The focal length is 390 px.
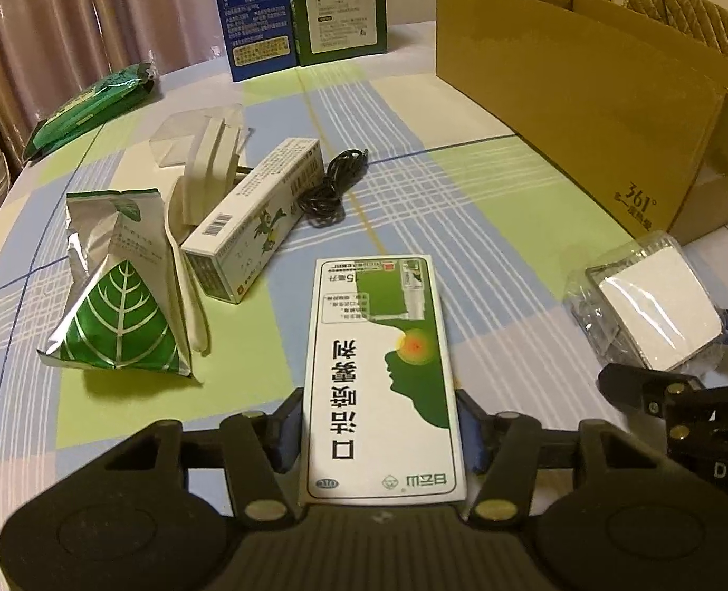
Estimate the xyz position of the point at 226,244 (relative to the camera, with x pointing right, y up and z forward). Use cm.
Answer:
(-7.1, 2.6, 19.2)

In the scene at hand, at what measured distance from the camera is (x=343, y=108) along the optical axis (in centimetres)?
36.2

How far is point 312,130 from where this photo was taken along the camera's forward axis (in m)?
0.335

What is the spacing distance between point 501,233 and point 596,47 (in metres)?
0.148

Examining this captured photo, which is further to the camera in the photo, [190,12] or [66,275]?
[190,12]

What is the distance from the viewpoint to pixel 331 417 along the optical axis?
131mm

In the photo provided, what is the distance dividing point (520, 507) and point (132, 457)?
0.084m

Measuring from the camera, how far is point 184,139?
30.5 centimetres

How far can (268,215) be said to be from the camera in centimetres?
22.2

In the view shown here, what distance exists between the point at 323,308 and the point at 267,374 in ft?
0.160

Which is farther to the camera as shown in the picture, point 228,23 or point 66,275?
point 228,23

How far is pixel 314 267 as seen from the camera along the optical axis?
0.227 m

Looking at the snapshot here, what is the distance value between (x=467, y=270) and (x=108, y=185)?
33.9 cm

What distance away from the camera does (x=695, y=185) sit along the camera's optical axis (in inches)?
6.39

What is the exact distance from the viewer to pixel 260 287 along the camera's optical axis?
8.66 inches

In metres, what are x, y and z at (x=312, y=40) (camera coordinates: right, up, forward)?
(-0.072, 0.334, 0.434)

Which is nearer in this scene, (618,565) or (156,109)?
(618,565)

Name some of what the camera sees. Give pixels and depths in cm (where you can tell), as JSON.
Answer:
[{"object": "long white box", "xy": [254, 219], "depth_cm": 21.1}, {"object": "black cable", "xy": [333, 187]}, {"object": "green packet", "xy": [90, 108], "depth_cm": 40.0}, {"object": "silver-green leaf pouch", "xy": [116, 303], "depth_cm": 17.1}, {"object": "white stand", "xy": [206, 177], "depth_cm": 22.2}]
